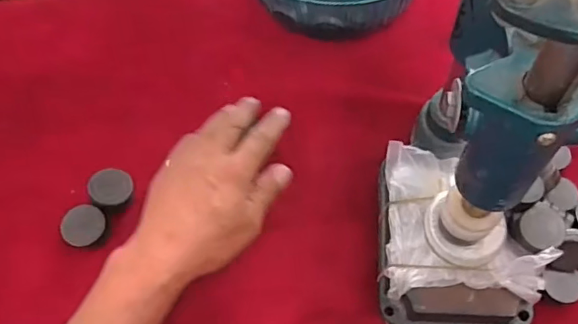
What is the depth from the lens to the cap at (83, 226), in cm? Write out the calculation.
Edges: (59, 226), (106, 226)
Actual size across the line of sight ≈ 3.7 cm
Apparent size = 106 − 59 = 47 px
Focal length ≈ 520 px
Depth = focal length × actual size / apparent size = 520 × 3.7 / 47 = 40.9 cm
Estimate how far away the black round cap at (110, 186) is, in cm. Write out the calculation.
Edges: (86, 188), (134, 188)
Actual size across the line of sight ≈ 3.8 cm
Apparent size = 134 − 86 = 48 px
Depth = focal length × actual size / apparent size = 520 × 3.8 / 48 = 41.2 cm
